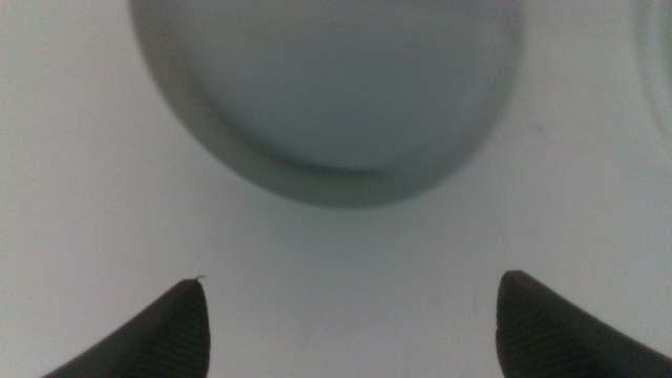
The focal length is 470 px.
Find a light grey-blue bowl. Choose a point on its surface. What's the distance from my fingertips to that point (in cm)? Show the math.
Where the fingertips would meet: pixel (351, 313), depth ≈ 11.9 cm
Light grey-blue bowl: pixel (331, 85), depth ≈ 24.0 cm
Forward = object depth - fingertip depth = 24.0 - 11.9 = 12.1 cm
Right of the fingertips ≈ -0.6 cm
Down from the fingertips ≈ -8.3 cm
Distance = √(forward² + right² + down²) = √(12.1² + (-0.6)² + (-8.3)²) = 14.7 cm
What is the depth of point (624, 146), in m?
0.292
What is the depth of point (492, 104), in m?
0.268
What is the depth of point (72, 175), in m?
0.210
